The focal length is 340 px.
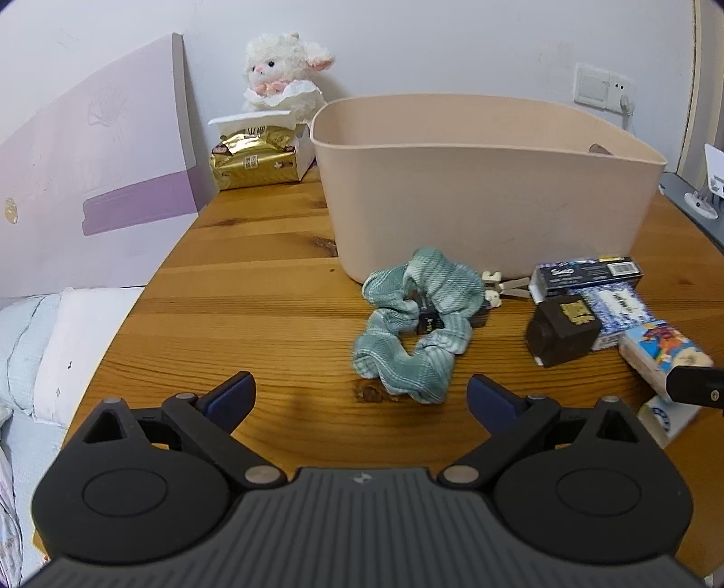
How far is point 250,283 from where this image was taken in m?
0.290

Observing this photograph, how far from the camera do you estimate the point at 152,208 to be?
1.982 ft

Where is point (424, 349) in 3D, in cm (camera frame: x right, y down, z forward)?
(3.7, 3.3, 19.7)

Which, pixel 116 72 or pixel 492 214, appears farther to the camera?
pixel 116 72

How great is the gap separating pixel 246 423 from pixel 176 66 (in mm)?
654

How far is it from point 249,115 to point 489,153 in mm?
365

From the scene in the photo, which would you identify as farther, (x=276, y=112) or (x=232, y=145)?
(x=232, y=145)

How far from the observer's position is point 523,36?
451 mm

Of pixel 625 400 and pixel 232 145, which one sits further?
pixel 232 145

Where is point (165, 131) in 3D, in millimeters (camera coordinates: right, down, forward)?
(-381, -314, 520)

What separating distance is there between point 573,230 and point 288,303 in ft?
0.748

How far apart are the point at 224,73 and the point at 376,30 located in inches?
12.03

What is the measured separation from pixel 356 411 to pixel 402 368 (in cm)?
3.9

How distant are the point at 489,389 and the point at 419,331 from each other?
0.346 feet

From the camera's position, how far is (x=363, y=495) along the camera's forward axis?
5.4cm

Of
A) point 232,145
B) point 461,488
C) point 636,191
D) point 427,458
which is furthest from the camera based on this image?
point 232,145

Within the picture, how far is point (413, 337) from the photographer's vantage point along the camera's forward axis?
0.230m

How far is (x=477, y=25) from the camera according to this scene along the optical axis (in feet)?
1.480

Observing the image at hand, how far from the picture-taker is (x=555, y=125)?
32.6cm

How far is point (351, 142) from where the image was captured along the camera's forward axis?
0.346 m

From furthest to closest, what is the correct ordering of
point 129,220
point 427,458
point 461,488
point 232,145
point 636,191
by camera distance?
point 129,220, point 232,145, point 636,191, point 427,458, point 461,488

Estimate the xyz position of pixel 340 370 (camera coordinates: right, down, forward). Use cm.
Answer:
(-1.4, 4.9, 21.4)

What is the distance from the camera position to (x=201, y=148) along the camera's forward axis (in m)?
0.615
